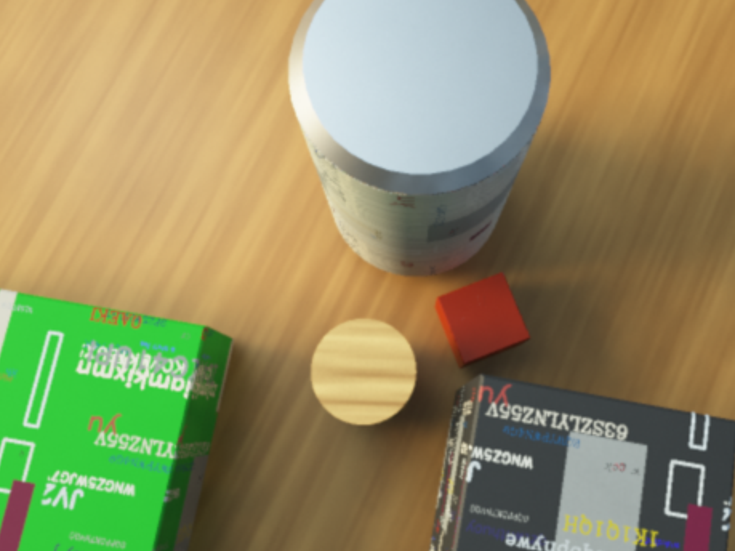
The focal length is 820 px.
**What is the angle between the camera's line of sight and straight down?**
11 deg

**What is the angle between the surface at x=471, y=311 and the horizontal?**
0 deg

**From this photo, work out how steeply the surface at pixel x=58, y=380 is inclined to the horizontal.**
0 deg

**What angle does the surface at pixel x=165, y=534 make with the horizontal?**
89 deg

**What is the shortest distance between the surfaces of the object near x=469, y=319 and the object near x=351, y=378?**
16 mm

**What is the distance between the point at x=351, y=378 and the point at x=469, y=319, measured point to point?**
58 mm

